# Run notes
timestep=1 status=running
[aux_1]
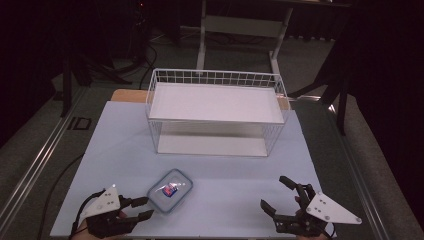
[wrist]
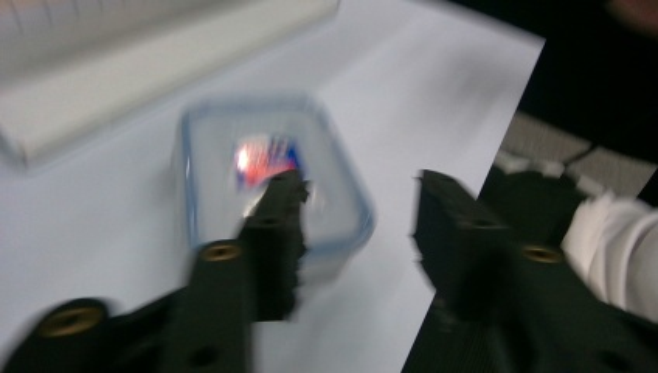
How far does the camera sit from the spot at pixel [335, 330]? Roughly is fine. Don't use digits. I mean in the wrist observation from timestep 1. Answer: Eighteen centimetres
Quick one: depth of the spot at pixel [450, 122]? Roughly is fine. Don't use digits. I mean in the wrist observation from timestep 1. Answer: Thirty-two centimetres
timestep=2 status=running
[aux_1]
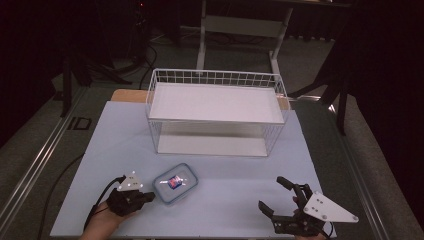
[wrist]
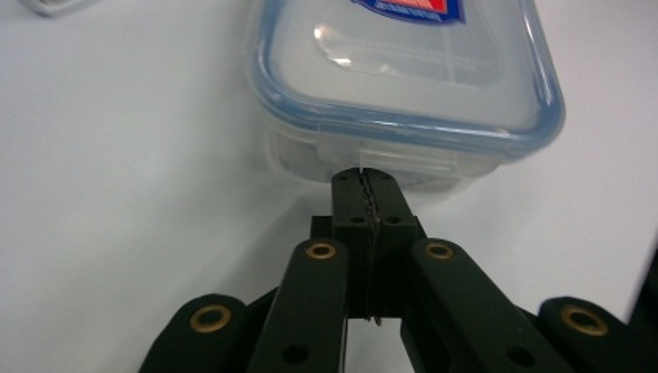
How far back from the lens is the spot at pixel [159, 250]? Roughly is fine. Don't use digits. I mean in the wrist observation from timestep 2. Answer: Twelve centimetres
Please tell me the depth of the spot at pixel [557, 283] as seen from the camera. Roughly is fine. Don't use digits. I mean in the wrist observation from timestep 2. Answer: Thirteen centimetres
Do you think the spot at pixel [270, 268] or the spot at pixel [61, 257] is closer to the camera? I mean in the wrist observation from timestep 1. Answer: The spot at pixel [270, 268]
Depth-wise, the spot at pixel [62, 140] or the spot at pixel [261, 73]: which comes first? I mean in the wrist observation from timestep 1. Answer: The spot at pixel [62, 140]
